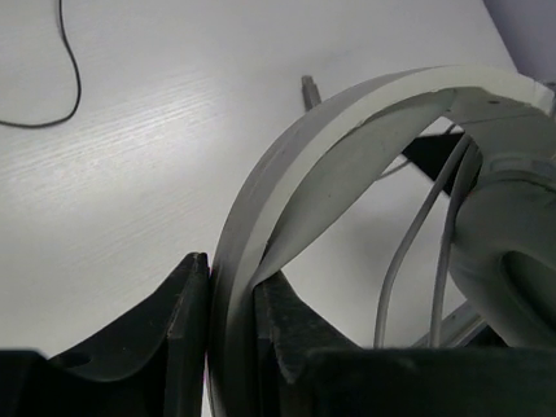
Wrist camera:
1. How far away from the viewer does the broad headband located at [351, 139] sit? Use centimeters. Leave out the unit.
14
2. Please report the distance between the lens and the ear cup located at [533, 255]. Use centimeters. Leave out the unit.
19
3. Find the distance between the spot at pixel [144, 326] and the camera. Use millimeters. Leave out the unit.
89
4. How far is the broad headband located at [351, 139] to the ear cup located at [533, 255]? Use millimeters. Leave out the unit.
94
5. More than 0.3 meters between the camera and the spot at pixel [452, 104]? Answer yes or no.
no
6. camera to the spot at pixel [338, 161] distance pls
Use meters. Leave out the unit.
0.14
